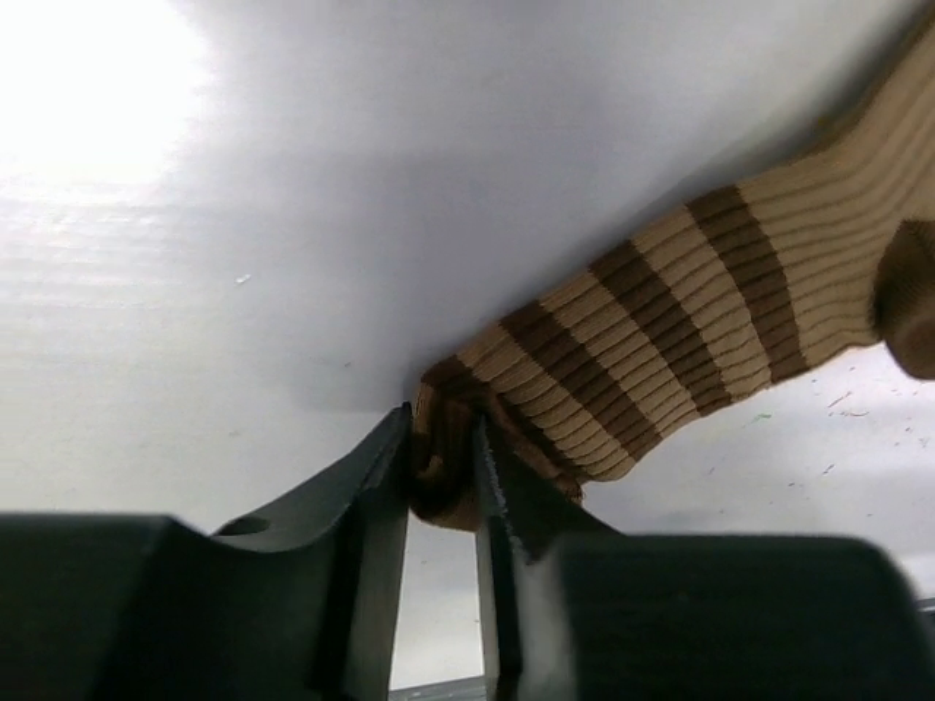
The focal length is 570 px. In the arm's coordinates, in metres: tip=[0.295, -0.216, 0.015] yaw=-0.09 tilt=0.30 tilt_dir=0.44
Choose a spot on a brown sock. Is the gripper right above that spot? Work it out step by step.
Brown sock: at (799, 263)
Spot straight below the gripper: (436, 401)
Offset right in the picture: about 0.086 m
Offset up in the picture: about 0.039 m
Picture right, in the arm's axes = (cos(yaw), sin(yaw)) = (cos(-0.09), sin(-0.09)) = (0.996, -0.090)
Picture up, in the arm's axes = (-sin(yaw), cos(yaw)) = (0.090, 0.996)
Move = offset right * picture right + offset up * picture up = 0.086 * (0.996, -0.090) + 0.039 * (0.090, 0.996) = (0.089, 0.031) m
Target = tip + move = (0.295, -0.216) + (0.089, 0.031) = (0.384, -0.185) m
Distance to move = sqrt(0.089^2 + 0.031^2) = 0.094 m
Lined up (within 0.02 m)? 0.094 >= 0.02, so no
